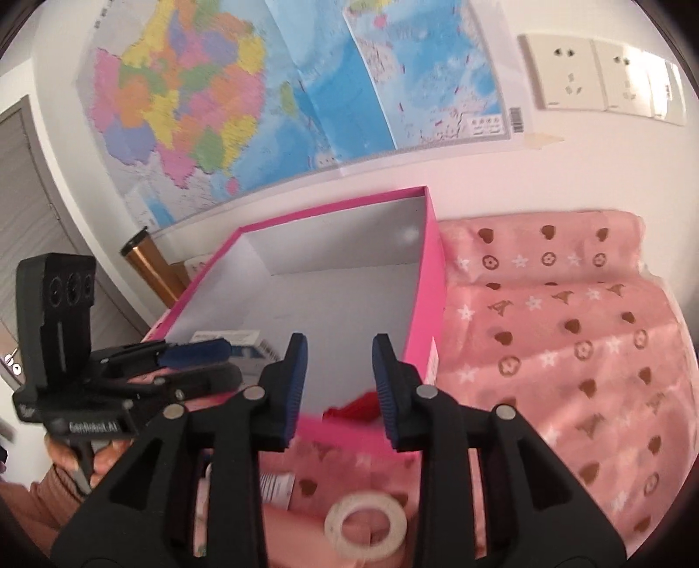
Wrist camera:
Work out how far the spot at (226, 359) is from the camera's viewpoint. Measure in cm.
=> 18.9
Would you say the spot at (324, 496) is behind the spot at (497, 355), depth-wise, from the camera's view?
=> no
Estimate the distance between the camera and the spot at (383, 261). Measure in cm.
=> 35.4
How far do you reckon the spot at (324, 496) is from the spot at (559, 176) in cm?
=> 39.4
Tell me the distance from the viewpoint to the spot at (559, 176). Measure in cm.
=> 20.9
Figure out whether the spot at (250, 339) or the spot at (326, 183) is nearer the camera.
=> spot at (250, 339)
